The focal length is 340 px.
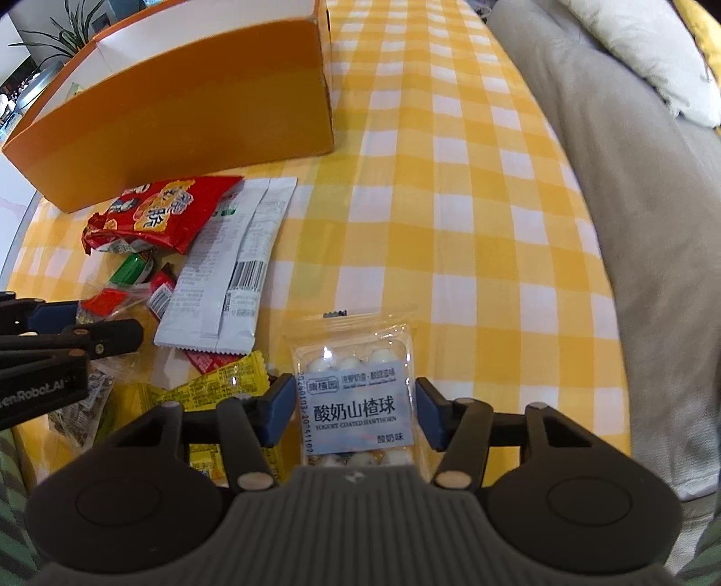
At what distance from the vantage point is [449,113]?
253 mm

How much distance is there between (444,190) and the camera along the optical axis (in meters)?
0.22

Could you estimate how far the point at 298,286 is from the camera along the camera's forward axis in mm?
200

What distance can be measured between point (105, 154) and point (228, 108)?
11.5 cm

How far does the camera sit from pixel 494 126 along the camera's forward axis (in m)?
0.25

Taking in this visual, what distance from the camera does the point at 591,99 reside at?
33.3 centimetres

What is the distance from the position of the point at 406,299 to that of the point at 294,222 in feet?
0.29

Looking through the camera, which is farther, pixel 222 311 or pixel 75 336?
pixel 222 311

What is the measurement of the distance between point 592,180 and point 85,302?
0.53 meters

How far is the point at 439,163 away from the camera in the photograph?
0.23 metres

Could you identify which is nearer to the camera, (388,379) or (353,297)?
(388,379)

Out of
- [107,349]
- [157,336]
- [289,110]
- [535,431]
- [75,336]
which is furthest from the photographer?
[289,110]

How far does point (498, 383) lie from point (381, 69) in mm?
310

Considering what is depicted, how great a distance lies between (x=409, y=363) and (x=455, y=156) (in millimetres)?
172

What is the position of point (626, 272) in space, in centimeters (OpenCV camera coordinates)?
(30.1, -3.5, 28.7)

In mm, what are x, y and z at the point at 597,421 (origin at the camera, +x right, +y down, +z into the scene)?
(149, 72, 160)

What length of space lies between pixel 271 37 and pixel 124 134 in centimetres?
13.1

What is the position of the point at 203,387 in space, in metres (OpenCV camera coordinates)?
(-0.079, 0.043, 0.158)

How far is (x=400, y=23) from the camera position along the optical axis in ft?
1.09

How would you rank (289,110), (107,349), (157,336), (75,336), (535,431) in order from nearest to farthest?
(535,431) < (75,336) < (107,349) < (157,336) < (289,110)

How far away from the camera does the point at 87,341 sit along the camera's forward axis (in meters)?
0.11

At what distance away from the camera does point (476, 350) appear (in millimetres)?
181

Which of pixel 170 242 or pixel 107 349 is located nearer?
pixel 107 349
